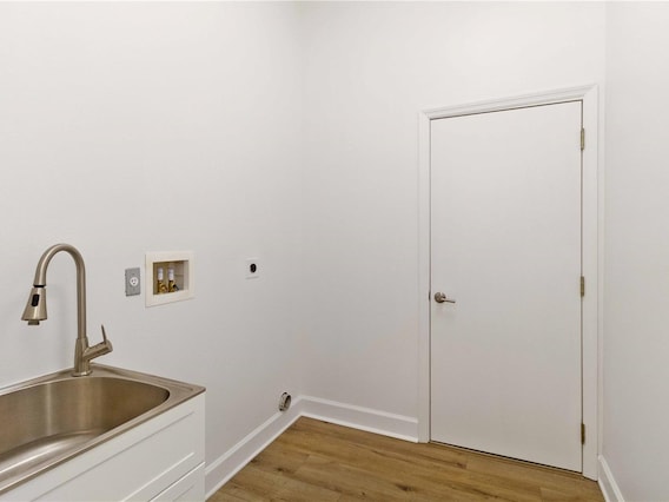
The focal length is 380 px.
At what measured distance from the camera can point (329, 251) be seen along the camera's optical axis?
2.73 metres

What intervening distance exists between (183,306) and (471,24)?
230 cm

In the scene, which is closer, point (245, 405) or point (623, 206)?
point (623, 206)

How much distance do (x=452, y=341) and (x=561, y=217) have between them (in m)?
0.95

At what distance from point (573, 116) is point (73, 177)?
239cm

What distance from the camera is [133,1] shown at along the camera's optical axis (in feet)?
5.14

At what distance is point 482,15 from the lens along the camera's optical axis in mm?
2258

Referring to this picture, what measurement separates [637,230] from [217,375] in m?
2.09

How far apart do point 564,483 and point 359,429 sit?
1208 mm

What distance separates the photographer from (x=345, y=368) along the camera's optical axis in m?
2.70

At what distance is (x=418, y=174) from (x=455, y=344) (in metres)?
1.09

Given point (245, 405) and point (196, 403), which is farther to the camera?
point (245, 405)

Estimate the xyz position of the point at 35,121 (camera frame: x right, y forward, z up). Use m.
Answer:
(-0.97, 1.25, 0.42)

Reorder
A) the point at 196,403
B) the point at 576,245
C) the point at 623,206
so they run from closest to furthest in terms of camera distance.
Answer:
the point at 196,403 → the point at 623,206 → the point at 576,245

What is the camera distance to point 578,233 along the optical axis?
2.06m

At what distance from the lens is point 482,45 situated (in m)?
2.26

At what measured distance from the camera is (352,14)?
262 cm

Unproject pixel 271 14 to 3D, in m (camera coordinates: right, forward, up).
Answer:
(-0.40, 2.43, 1.50)

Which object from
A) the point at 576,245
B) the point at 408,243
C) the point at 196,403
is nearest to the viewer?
the point at 196,403

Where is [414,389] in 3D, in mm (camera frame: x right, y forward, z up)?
(522, 2484, -906)

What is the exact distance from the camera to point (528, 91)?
2.15m

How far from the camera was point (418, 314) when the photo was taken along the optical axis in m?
2.45
